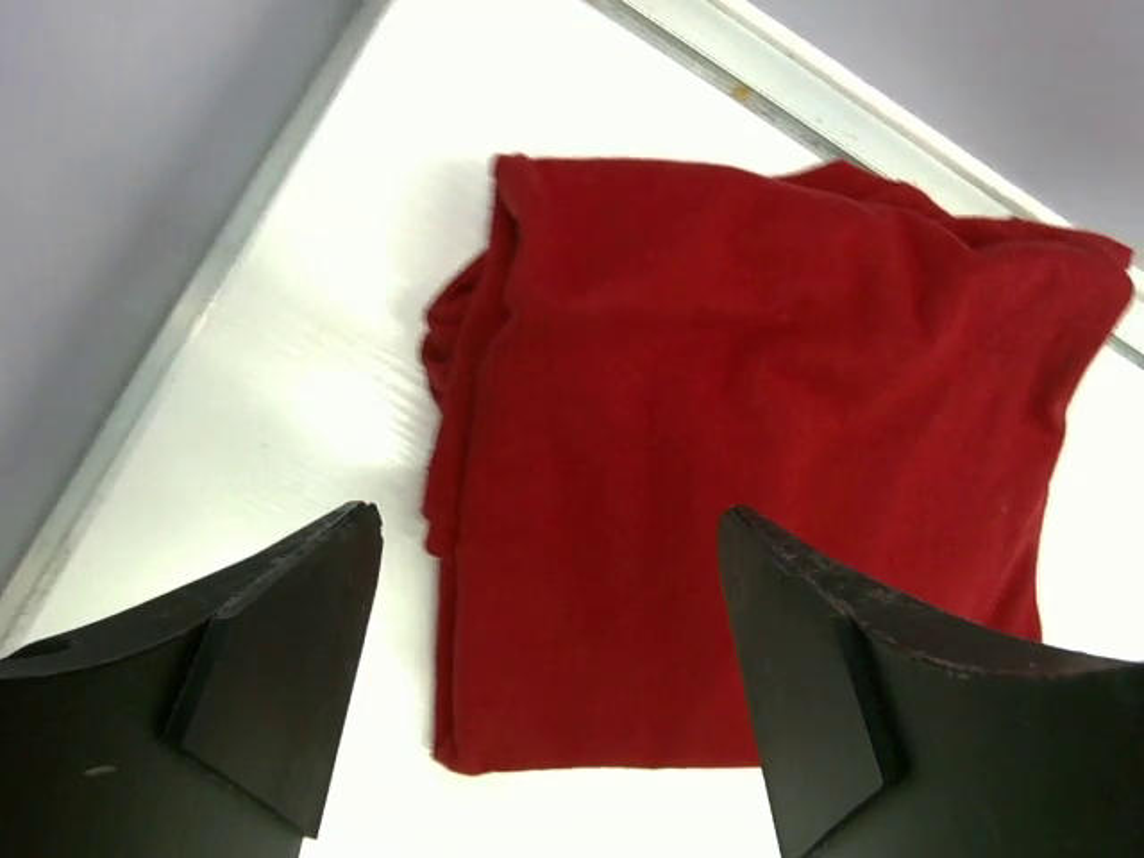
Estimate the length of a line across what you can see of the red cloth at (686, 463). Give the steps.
Real size ≈ 23.1 cm
Edge pixels: (431, 463), (1053, 463)
Apparent size = 1053 - 431 = 622 px
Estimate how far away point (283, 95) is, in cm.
26.5
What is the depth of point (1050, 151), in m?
0.275
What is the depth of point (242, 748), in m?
0.088
